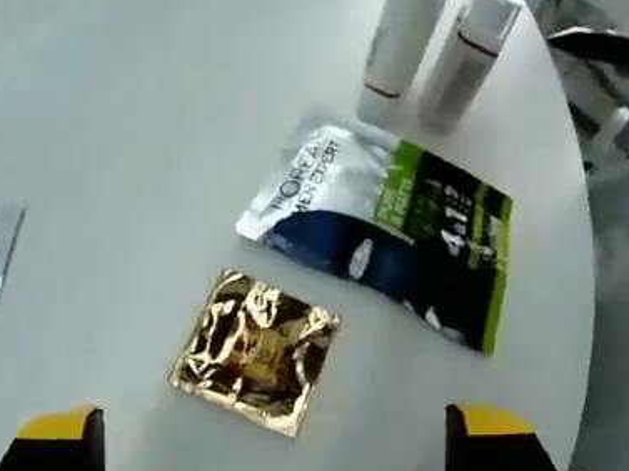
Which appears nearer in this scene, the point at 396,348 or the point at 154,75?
the point at 396,348

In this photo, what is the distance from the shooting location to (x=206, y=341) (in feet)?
0.50

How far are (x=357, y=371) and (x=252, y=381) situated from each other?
0.165 ft

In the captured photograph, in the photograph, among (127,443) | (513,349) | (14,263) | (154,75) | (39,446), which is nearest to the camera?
(39,446)

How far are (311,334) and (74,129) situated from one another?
0.21 metres

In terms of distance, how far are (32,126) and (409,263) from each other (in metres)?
0.28

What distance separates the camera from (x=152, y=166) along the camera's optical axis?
0.634 ft

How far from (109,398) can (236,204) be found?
12.1 centimetres

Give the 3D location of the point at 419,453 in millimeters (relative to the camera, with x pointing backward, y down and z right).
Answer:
(-145, 105, 56)

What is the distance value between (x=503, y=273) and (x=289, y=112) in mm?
175

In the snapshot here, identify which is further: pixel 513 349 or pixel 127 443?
pixel 513 349

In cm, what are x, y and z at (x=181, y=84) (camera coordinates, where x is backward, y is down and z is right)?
(-23.2, -11.4, -9.5)

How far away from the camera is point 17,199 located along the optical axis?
166 millimetres

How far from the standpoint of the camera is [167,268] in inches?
6.55

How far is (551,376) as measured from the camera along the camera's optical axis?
0.18 m

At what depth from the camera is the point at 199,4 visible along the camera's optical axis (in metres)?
0.30

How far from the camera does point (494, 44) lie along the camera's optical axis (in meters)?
0.17

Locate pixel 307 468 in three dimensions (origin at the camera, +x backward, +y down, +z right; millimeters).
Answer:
(-134, 104, 0)

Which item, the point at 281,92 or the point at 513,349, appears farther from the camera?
the point at 281,92

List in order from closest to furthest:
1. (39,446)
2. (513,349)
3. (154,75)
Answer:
(39,446)
(513,349)
(154,75)

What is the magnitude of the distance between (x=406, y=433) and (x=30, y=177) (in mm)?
270

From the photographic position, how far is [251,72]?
248mm

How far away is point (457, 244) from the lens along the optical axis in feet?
0.66
